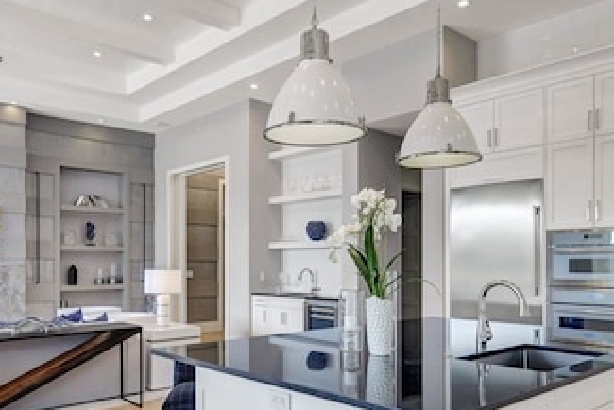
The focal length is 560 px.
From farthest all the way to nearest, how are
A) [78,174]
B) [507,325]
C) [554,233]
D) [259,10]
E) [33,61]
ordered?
[78,174]
[33,61]
[259,10]
[554,233]
[507,325]

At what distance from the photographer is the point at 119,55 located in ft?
22.5

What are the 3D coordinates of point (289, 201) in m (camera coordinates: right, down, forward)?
(-0.24, -0.02, 7.00)

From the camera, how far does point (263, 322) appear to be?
21.8ft

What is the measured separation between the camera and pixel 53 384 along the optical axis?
4389mm

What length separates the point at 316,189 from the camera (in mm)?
6822

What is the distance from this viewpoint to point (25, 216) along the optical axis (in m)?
7.63

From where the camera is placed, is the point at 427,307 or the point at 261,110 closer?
the point at 427,307

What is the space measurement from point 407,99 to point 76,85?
14.5 feet

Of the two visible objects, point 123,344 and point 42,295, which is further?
point 42,295

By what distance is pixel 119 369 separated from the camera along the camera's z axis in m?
4.82

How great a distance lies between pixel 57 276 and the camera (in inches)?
313

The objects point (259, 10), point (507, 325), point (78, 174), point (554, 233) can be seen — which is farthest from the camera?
point (78, 174)

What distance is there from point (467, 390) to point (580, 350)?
45.0 inches

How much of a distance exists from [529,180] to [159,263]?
5706mm

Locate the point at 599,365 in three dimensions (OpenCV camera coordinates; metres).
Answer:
(1.11, 0.63, 2.20)

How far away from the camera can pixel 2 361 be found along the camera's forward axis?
4.04 m

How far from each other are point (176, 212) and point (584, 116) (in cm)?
578

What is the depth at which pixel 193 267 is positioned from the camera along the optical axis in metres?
9.59

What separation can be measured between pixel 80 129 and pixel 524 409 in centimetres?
808

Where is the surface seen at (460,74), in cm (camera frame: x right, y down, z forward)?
(136, -114, 545)

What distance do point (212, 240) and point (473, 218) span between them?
229 inches

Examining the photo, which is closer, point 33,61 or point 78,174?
point 33,61
